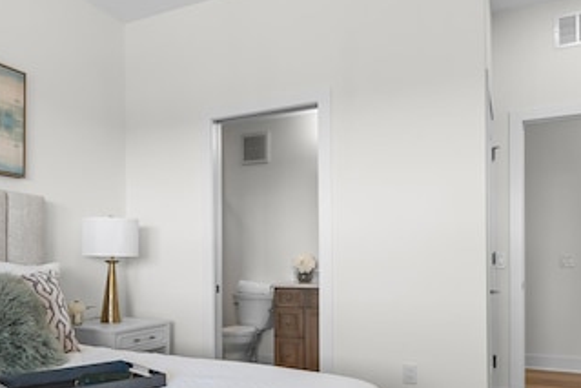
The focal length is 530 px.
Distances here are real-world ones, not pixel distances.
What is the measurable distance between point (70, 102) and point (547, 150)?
13.7ft

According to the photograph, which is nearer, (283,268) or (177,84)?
(177,84)

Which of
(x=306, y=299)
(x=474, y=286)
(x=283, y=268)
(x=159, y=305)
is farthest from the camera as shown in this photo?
(x=283, y=268)

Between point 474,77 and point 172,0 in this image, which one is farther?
point 172,0

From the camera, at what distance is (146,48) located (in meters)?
3.93

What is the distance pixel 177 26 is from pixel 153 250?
5.23 feet

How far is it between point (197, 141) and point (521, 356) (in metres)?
2.77

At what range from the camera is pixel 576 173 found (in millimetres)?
5195

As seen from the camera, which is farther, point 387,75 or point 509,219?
point 509,219

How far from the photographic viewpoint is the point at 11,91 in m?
2.89

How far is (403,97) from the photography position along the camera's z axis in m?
3.18

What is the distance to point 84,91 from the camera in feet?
11.6

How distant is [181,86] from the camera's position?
3.79 meters

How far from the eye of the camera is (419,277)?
3.04m

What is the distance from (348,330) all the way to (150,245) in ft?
5.09

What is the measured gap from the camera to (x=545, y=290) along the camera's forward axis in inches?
202

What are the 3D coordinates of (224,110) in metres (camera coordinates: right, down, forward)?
(-0.46, -0.55, 3.63)

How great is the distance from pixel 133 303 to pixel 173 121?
4.45 feet

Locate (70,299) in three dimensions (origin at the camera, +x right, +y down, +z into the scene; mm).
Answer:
(-1426, 678, 3203)

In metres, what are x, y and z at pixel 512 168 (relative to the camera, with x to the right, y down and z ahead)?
(1.54, -0.15, 4.11)

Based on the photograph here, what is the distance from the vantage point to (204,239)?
11.8 feet

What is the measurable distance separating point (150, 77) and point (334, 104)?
142 cm

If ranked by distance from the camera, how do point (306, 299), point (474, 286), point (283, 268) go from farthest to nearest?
point (283, 268) → point (306, 299) → point (474, 286)
